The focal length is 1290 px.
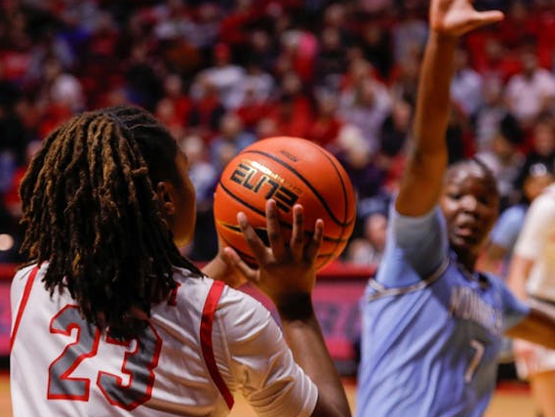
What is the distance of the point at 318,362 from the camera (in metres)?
2.47

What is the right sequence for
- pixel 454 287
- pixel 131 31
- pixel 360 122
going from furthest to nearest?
1. pixel 131 31
2. pixel 360 122
3. pixel 454 287

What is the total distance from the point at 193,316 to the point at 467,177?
2.21 m

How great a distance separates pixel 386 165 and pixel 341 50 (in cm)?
347

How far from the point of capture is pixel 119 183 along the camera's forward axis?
7.88 feet

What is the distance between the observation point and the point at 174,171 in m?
2.51

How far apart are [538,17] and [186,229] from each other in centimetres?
1307

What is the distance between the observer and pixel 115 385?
2.34 metres

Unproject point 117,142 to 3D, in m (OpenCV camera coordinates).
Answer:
(-0.30, -0.12, 2.44)

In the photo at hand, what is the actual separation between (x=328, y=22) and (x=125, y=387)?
14.6 m

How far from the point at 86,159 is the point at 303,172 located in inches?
23.2

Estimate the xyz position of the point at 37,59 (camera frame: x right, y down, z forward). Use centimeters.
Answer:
(-349, -217, 1899)

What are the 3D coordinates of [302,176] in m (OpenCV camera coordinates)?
(0.06, -0.07, 2.84)

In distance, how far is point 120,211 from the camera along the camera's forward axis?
237 centimetres

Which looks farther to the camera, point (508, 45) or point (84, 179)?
point (508, 45)

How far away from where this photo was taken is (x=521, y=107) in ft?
44.2

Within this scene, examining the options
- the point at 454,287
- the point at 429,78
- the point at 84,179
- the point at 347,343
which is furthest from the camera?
the point at 347,343

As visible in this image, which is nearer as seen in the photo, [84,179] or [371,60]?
[84,179]

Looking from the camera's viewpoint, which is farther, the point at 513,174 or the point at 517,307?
the point at 513,174

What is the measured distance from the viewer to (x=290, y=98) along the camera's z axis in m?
14.8

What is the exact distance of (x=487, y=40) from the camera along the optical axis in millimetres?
15220

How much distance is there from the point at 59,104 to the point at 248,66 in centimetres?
246

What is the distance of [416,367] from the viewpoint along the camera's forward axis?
157 inches
